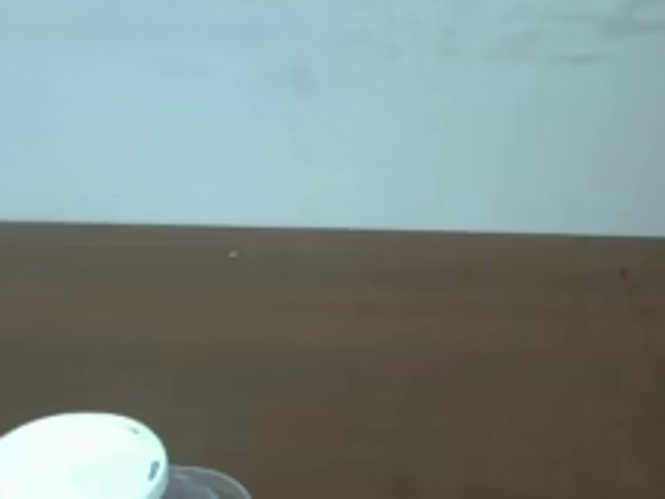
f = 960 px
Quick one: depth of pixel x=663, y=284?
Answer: 538 millimeters.
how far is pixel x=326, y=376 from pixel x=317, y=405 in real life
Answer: 24 millimeters.
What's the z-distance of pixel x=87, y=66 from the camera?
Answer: 610 millimeters.
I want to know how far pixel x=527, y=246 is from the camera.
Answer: 592 millimeters.
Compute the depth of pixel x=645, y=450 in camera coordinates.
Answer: 394 millimeters.
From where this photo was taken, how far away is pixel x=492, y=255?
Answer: 583 millimeters.
